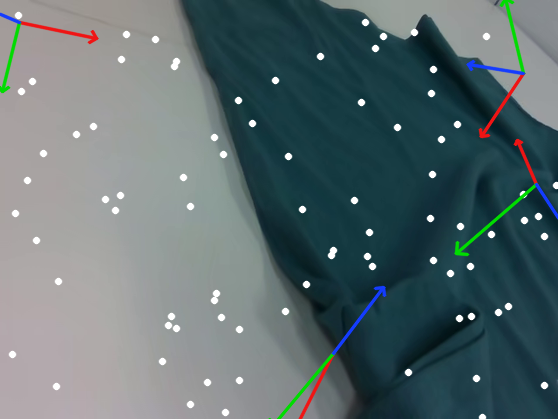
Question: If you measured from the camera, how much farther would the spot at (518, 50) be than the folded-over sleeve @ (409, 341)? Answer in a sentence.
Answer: I'd say 679 mm.

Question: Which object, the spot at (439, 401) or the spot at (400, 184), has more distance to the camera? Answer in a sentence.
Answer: The more distant is the spot at (400, 184).

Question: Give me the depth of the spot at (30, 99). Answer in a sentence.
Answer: That's 264 mm.

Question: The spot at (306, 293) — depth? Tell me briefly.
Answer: Roughly 257 mm from the viewpoint.

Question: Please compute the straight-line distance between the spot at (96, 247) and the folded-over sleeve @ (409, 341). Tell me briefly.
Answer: Around 146 mm, point to point.

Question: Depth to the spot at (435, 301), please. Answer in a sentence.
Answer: It's roughly 270 mm from the lens.

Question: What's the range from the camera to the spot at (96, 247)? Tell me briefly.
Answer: Close to 220 mm.

